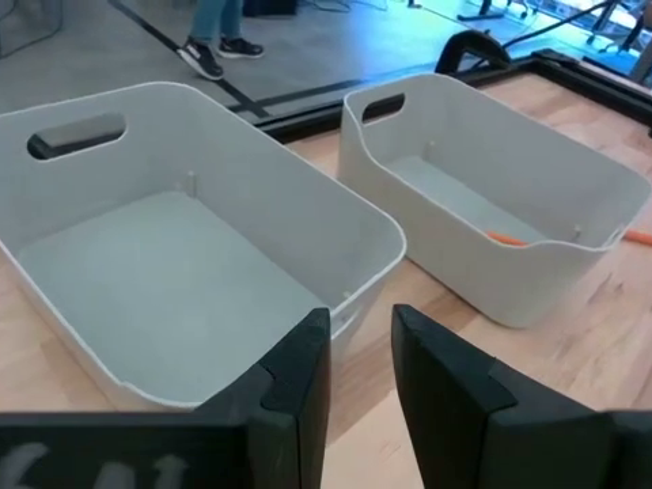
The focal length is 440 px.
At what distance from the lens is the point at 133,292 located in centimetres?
25.3

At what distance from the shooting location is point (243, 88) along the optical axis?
227.5 cm

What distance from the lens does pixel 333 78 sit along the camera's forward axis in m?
2.570

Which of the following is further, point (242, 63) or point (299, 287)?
point (242, 63)

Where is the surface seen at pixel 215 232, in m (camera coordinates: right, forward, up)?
(-0.076, 0.300, 0.008)

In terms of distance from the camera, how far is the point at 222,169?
11.32 inches

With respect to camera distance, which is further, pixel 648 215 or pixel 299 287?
pixel 648 215

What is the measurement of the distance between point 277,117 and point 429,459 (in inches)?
14.54

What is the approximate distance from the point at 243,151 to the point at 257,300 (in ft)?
0.298

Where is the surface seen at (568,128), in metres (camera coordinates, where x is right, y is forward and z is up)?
(0.310, 0.566, 0.149)

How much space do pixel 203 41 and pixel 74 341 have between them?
2.469 m

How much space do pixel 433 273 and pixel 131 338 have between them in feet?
0.641

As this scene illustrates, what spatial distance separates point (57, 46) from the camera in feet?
7.304

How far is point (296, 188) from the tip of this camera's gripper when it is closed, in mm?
151

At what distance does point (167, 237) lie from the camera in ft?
0.948

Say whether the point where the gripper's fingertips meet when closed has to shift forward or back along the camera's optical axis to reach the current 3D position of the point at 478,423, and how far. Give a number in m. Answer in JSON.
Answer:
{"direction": "back", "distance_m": 0.049}

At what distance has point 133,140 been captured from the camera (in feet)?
0.919

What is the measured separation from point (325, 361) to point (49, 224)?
25.2 centimetres

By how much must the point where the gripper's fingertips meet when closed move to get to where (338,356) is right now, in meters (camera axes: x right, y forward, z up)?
(-0.002, 0.122, -0.039)

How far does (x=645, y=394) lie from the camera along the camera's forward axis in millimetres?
272

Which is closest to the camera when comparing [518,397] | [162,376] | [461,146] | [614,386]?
[518,397]

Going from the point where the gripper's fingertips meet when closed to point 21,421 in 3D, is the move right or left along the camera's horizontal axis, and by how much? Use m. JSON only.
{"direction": "left", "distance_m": 0.033}

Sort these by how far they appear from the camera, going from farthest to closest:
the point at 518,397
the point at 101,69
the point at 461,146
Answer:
the point at 101,69 → the point at 461,146 → the point at 518,397

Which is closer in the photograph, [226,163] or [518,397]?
[518,397]

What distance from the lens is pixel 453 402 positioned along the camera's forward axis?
0.068 meters

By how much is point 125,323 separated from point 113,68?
2.343m

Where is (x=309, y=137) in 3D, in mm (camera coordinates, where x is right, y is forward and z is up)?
(-17, 424, 102)
